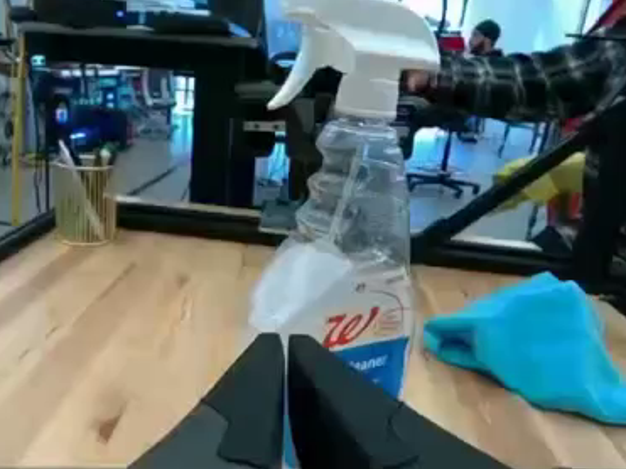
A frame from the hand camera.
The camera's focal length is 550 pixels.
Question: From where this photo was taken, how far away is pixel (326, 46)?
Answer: 30.6 centimeters

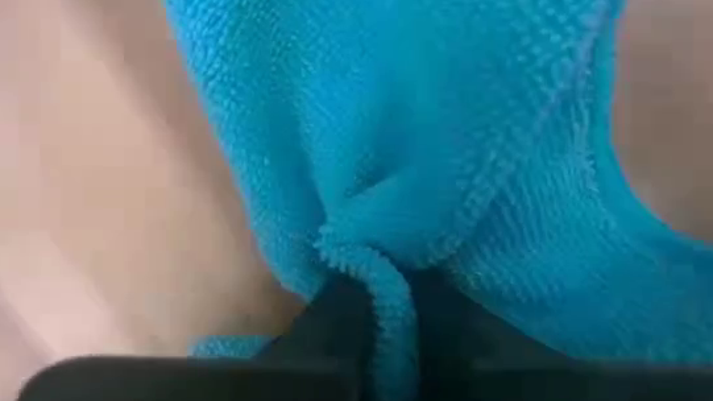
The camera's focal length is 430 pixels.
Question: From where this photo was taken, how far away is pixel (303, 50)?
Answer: 10.1 centimeters

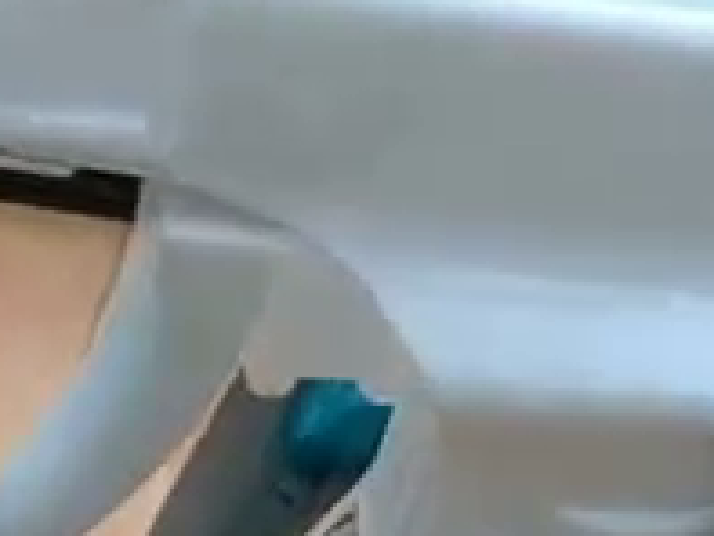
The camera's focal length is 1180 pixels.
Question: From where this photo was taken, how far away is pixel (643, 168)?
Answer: 8.0 centimeters

